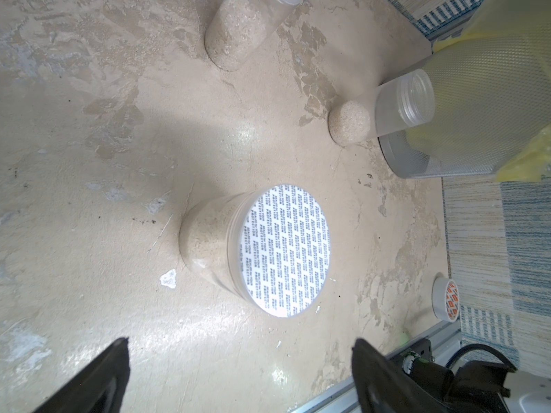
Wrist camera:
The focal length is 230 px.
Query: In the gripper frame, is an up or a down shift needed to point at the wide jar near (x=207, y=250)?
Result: Down.
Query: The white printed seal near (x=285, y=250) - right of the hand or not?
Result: Yes.
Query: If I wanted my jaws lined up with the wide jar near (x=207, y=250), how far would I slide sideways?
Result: Left 28 mm.
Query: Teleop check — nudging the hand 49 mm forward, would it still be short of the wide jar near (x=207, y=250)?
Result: Yes.
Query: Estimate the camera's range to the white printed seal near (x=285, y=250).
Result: 151 mm.
